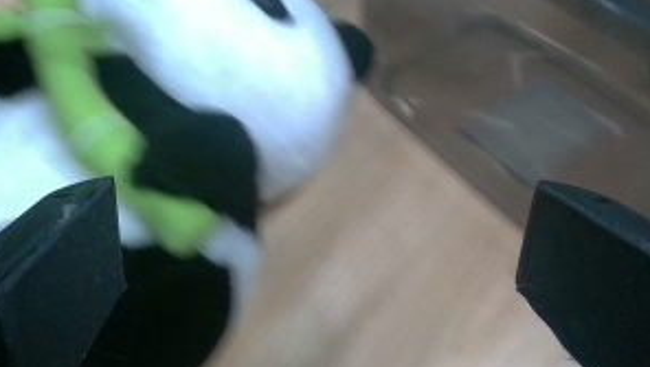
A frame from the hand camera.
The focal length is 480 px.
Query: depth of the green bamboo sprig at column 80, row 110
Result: roughly 0.139m
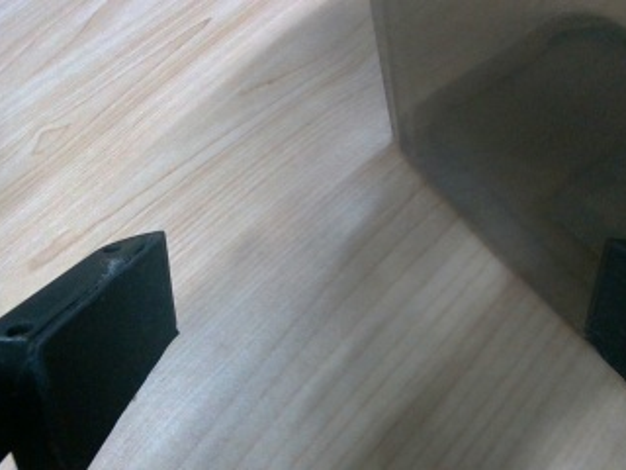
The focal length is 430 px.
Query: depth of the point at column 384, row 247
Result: roughly 0.158m
